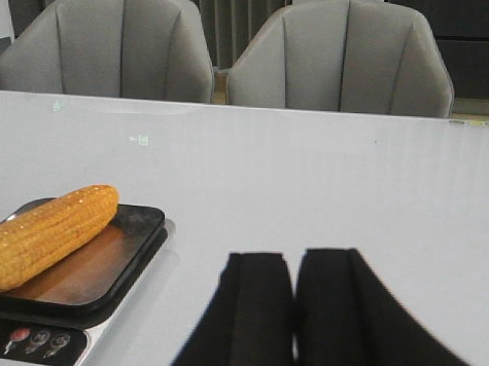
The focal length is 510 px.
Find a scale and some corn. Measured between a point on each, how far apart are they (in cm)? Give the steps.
Scale: pixel (25, 339), depth ≈ 33.8 cm
Corn: pixel (28, 244), depth ≈ 36.1 cm
Difference in the image plane ≈ 6.0 cm
Depth difference = 36.1 - 33.8 = 2.3 cm
Total distance = √(difference in the image plane² + depth difference²) = √(6.0² + 2.3²) = 6.4 cm
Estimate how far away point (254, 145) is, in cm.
74.8
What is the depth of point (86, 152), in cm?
70.7
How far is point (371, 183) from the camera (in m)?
0.635
